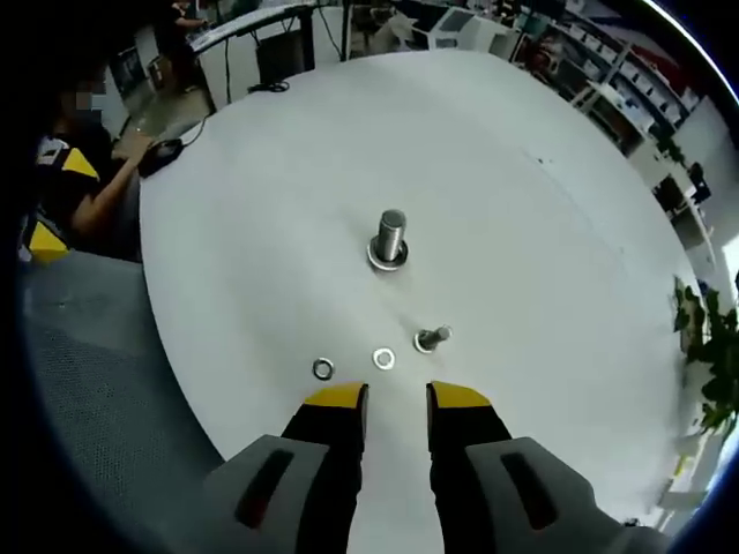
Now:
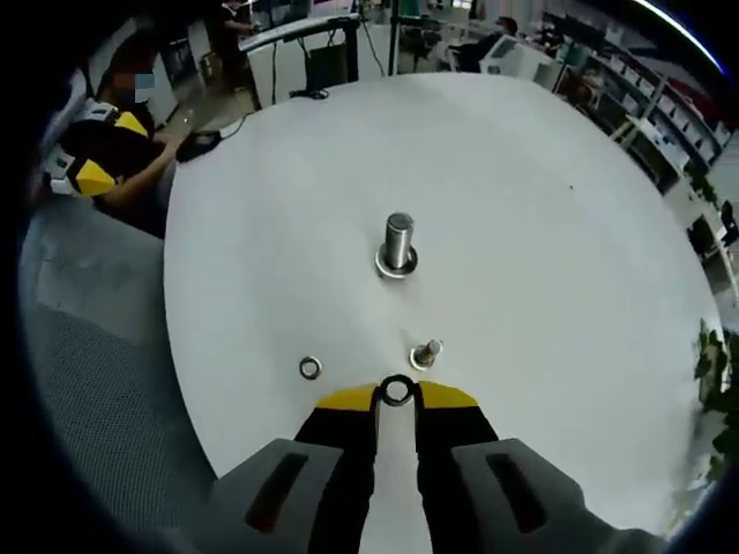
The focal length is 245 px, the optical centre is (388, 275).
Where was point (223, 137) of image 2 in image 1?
[185, 145]
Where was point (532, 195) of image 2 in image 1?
[504, 173]
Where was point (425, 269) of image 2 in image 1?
[414, 257]
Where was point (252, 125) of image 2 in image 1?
[212, 128]
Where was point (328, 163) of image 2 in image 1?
[301, 159]
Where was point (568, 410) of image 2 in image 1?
[560, 369]
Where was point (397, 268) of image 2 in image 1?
[390, 260]
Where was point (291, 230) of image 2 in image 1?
[276, 234]
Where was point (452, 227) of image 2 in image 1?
[433, 213]
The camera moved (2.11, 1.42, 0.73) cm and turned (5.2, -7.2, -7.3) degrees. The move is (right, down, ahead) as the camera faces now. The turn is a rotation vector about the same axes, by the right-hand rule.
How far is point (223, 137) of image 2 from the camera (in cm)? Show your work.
Same point in image 1: (185, 145)
Lens distortion: too large to triangulate
Estimated depth ~ 33.8 cm
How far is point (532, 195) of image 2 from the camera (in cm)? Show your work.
Same point in image 1: (504, 173)
Lens distortion: too large to triangulate
Estimated depth ~ 27.9 cm
